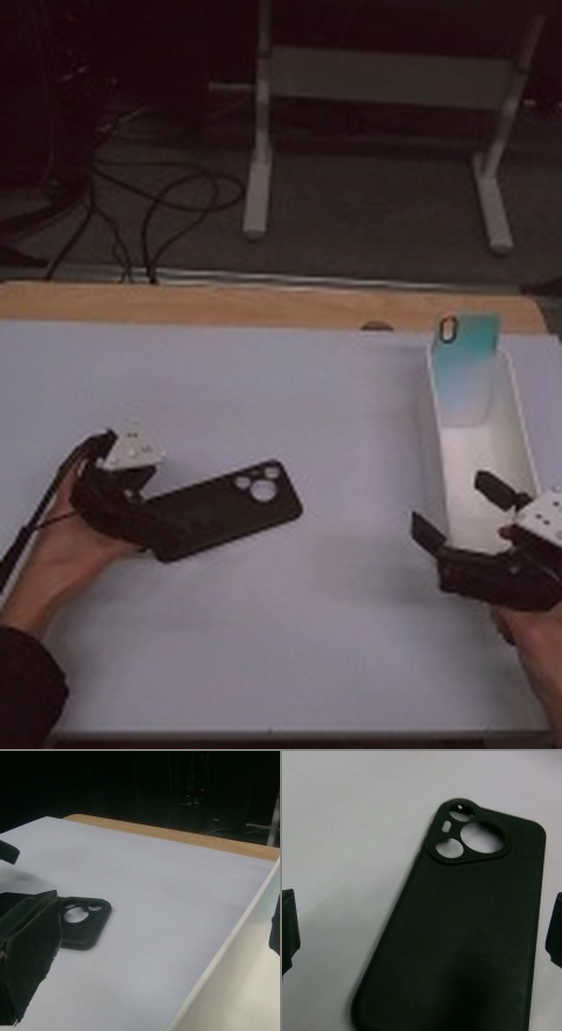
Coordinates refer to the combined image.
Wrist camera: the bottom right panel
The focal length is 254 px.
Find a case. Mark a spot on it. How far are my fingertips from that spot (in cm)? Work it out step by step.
Where the fingertips would meet: at (421, 905), depth ~ 11.2 cm
Case: at (469, 920), depth ~ 13.4 cm
Forward = object depth - fingertip depth = 13.4 - 11.2 = 2.2 cm
Right of the fingertips ~ 2.7 cm
Down from the fingertips ~ 0.9 cm
Total distance = sqrt(forward**2 + right**2 + down**2) = sqrt(2.2**2 + 2.7**2 + 0.9**2) = 3.6 cm
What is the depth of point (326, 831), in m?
0.178
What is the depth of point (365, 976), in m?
0.119
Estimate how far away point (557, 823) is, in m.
0.190
